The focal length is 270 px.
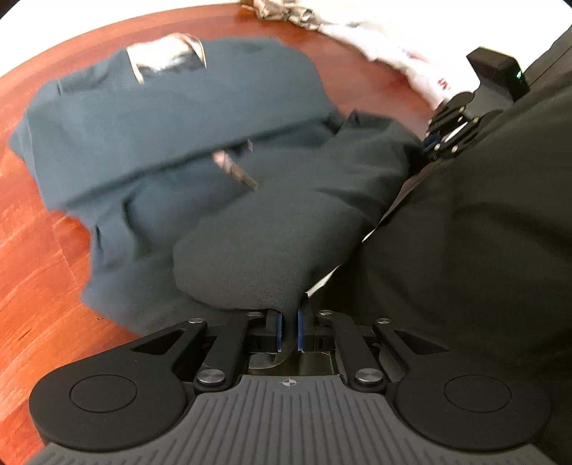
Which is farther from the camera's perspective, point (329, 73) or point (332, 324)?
point (329, 73)

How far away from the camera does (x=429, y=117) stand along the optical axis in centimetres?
63.9

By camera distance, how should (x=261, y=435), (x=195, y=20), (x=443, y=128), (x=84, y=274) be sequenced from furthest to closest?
(x=195, y=20) → (x=443, y=128) → (x=84, y=274) → (x=261, y=435)

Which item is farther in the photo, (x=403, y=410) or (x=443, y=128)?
(x=443, y=128)

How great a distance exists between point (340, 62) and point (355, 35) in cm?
11.5

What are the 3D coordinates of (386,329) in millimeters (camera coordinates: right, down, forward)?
(34, 33, 88)

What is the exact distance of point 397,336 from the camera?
85 millimetres

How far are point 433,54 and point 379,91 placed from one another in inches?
12.39

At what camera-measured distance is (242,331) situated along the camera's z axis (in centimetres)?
8.7

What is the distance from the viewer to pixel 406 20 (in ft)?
2.104

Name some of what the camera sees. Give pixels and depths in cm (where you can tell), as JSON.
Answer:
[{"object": "white garment", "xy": [393, 43], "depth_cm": 67.1}, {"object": "dark teal polo shirt", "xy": [171, 118]}, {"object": "patterned cloth", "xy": [282, 11], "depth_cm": 57.1}, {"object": "red-brown wooden table", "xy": [32, 286]}]

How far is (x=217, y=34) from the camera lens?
471 millimetres

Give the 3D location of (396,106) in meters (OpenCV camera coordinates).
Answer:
(0.261, -0.325, 0.580)

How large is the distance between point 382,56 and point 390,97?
142 millimetres

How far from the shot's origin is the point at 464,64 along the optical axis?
59.0 cm

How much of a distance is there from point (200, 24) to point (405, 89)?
596mm

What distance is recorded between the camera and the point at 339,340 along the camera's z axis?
0.266 feet

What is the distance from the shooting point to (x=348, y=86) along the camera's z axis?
21.02 inches
